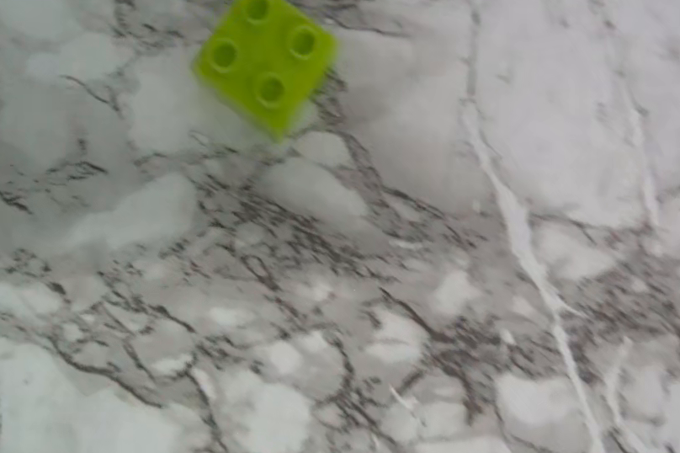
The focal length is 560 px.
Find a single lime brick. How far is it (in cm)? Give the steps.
Position in the image: (268, 58)
Opposite edges: (217, 23), (314, 96)
Size in the image = sqrt((314 - 217)^2 + (96 - 23)^2) = 121 px
True size: about 3.3 cm
Depth = focal length * true size / size in the image = 560 * 3.3 / 121 = 15.3 cm
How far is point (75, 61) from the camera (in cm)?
17.3
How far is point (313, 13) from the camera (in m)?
0.181
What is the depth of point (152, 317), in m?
0.170
